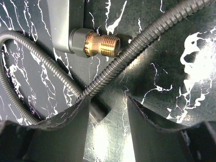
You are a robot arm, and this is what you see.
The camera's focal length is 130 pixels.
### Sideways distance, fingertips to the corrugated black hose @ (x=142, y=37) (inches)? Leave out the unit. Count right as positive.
1.3

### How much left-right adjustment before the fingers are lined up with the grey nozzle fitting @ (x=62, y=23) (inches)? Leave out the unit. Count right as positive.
-1.8

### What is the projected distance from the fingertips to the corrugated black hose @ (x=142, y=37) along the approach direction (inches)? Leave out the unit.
1.1

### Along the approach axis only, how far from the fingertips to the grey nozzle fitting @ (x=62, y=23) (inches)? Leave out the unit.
1.9

